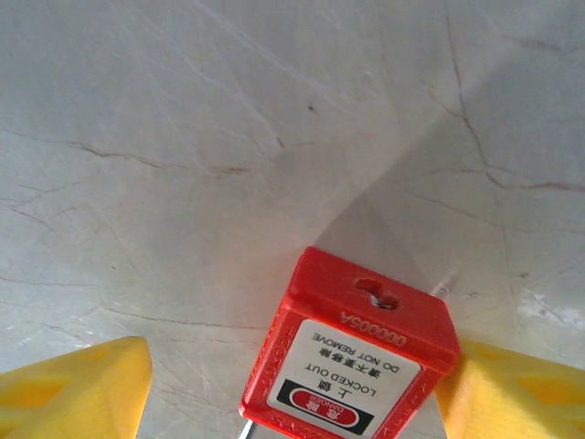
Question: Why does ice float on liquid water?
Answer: Ice is less dense than liquid water because water expands as it freezes.

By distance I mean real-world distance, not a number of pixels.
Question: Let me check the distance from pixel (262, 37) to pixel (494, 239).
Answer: 6.9 cm

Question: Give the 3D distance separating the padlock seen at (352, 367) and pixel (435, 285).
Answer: 3.1 cm

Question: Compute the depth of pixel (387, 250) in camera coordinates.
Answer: 8.9 cm

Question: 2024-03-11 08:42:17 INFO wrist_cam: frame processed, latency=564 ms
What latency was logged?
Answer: 564 ms

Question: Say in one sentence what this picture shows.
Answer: A red safety padlock with a printed warning label lies on a pale, veined surface between two yellow gripper fingers.

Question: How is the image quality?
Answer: Slightly soft and grainy

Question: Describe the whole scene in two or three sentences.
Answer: A red lockout padlock with a white, black and red label sits near the bottom of the view, its lettering upside down. Yellow gripper fingers reach in at the lower left and lower right. The rest of the view is a greyish, marble-like surface with brownish and white veins and a soft shadow across it.

